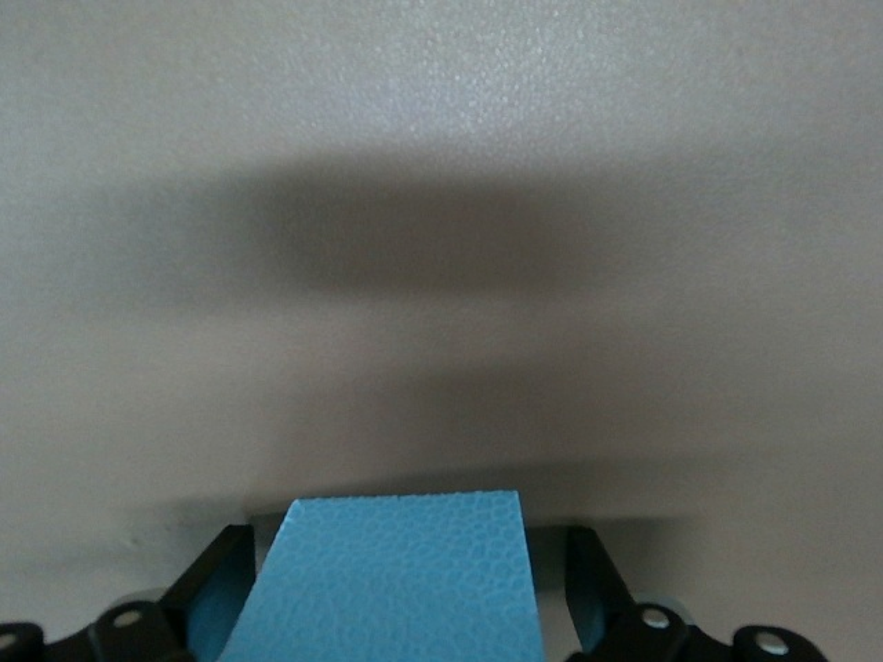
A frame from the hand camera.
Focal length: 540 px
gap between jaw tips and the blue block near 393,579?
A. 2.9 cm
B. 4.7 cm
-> B
